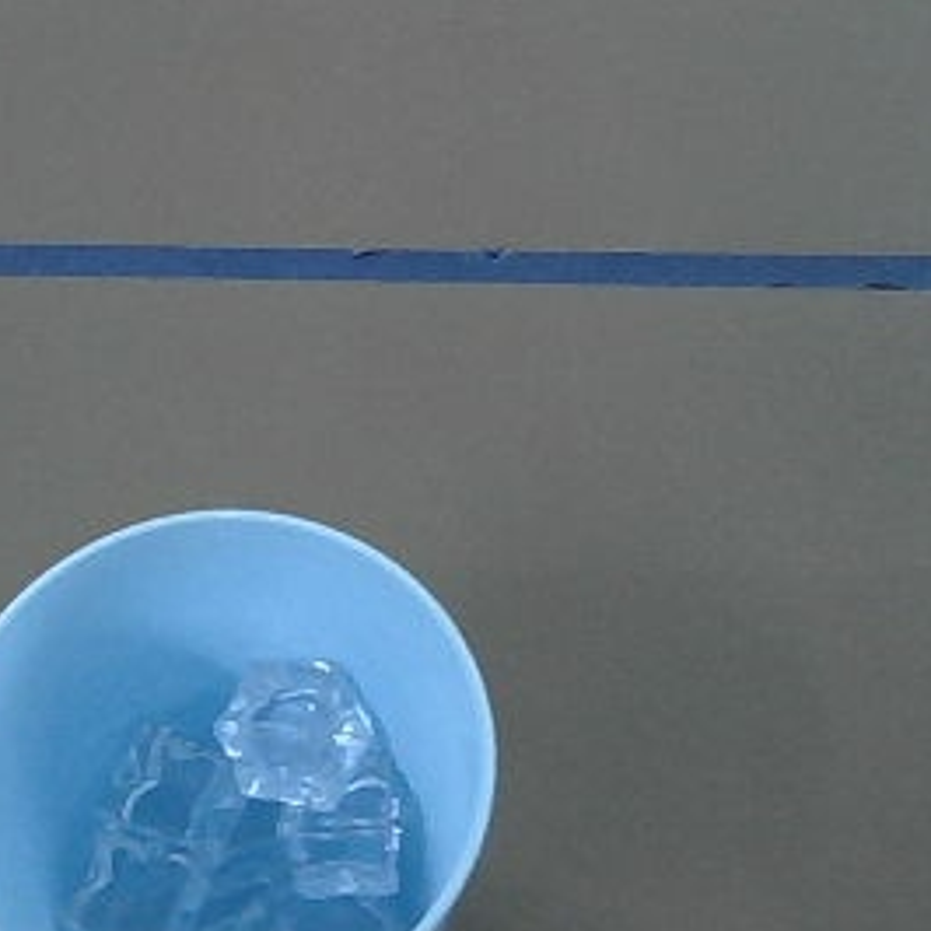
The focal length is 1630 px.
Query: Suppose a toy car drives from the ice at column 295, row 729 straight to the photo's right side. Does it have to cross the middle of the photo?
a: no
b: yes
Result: b
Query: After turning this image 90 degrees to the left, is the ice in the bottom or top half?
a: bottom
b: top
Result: a
